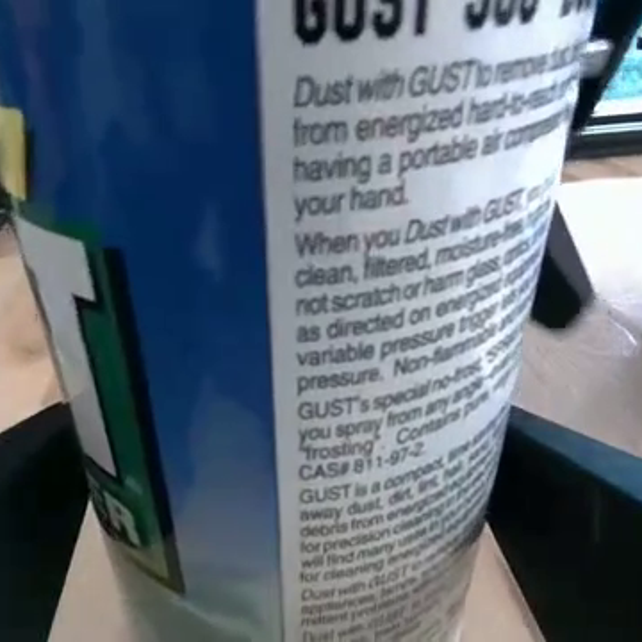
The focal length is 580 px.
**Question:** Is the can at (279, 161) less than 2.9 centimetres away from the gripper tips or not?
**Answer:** no

